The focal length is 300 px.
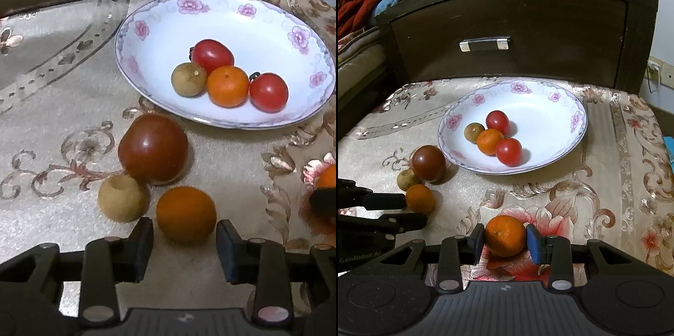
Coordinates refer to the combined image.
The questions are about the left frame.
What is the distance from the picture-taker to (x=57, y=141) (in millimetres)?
199

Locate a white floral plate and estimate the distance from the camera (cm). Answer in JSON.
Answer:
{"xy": [315, 39], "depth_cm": 22.4}

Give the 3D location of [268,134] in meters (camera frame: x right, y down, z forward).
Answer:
(0.074, -0.024, 0.208)

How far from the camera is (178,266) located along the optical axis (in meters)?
0.16

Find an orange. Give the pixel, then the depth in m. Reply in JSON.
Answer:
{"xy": [185, 213], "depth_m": 0.150}

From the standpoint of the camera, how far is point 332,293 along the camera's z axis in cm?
6.3

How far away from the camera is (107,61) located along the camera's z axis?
0.25 m

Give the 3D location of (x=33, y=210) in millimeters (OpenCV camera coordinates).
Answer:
(-83, 27, 170)

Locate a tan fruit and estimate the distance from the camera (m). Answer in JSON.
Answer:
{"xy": [123, 199], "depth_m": 0.157}

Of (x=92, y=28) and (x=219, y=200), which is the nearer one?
(x=219, y=200)

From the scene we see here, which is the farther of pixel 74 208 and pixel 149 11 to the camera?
pixel 149 11

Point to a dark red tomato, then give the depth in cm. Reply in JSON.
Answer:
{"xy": [154, 147], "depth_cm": 15.9}

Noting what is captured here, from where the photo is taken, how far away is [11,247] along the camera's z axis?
0.512ft

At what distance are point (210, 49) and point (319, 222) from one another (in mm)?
146

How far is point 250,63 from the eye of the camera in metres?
0.24

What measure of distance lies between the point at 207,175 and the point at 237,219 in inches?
1.38

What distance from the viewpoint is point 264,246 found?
9.6cm

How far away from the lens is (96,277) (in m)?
0.08

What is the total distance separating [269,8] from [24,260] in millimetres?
289

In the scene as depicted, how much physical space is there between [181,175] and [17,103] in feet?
0.48

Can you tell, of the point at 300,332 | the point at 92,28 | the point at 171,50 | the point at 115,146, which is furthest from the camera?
the point at 92,28
